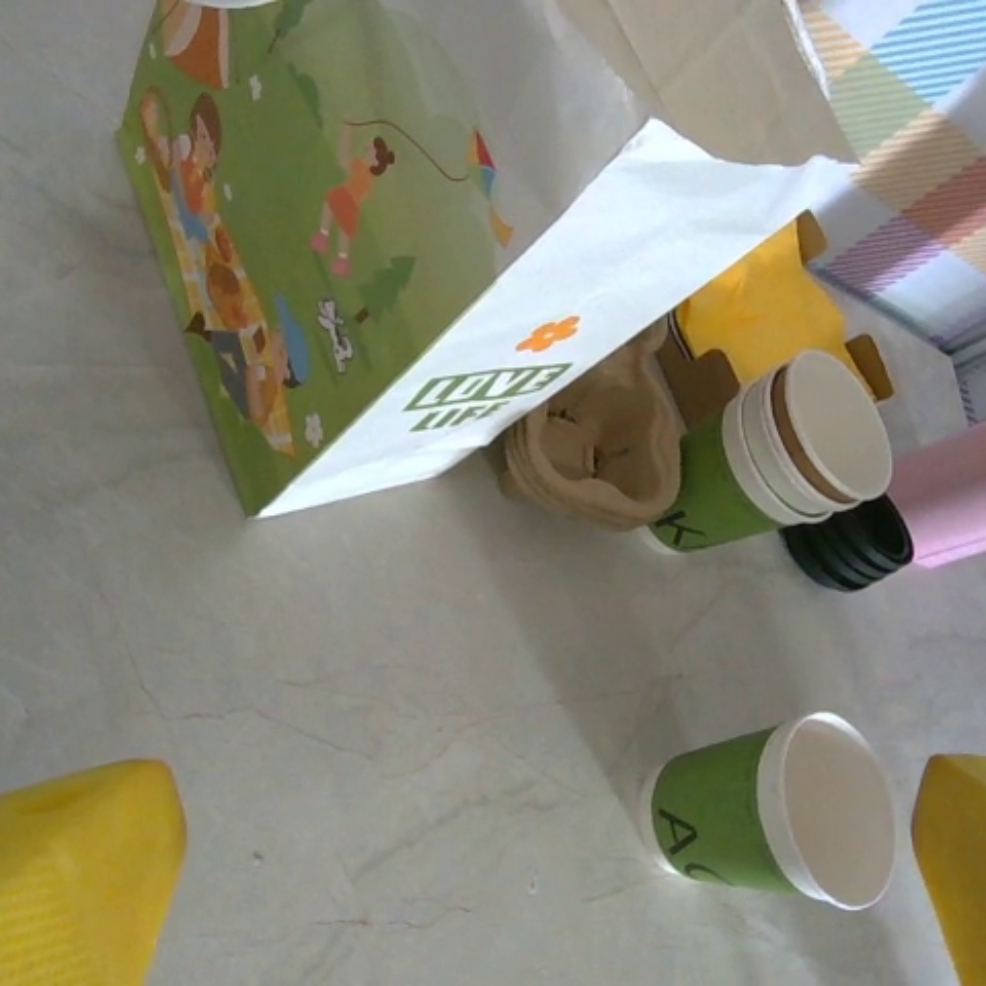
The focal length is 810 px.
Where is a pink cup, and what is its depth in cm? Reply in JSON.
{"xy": [968, 491], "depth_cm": 65.6}
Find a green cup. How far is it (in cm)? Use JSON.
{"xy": [785, 806], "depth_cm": 35.6}
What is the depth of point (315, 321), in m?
0.297
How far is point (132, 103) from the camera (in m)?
0.377
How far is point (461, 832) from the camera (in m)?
0.380
